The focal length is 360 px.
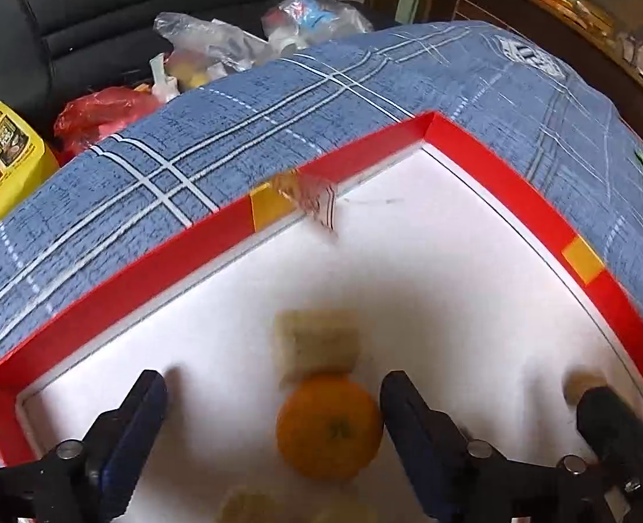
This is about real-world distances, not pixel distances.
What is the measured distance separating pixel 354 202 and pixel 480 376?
0.101 m

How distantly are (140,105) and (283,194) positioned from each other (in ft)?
1.844

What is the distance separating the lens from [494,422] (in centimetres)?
12.9

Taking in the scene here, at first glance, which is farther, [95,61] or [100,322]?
[95,61]

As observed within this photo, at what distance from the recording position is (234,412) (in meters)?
0.114

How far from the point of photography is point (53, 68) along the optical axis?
0.576 meters

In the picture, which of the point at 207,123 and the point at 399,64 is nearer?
the point at 207,123

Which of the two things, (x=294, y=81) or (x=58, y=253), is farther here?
(x=294, y=81)

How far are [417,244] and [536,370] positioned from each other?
3.40 inches

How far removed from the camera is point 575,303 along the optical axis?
173 mm

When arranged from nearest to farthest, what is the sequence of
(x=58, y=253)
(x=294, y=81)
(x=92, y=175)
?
1. (x=58, y=253)
2. (x=92, y=175)
3. (x=294, y=81)

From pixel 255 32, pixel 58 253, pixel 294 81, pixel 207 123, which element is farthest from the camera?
pixel 255 32

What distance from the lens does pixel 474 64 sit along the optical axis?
323 mm

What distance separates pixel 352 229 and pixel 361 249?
0.011 m

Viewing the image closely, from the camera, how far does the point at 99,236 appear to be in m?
0.134

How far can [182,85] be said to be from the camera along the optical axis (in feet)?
2.096

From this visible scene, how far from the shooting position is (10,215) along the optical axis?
0.431ft

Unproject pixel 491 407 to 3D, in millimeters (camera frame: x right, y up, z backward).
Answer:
(75, -60, -132)

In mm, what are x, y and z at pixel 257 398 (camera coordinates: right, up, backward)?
(-22, -48, -118)

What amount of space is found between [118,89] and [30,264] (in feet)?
1.886

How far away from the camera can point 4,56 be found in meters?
0.476

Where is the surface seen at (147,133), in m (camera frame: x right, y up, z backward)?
(-0.094, 0.073, -0.174)
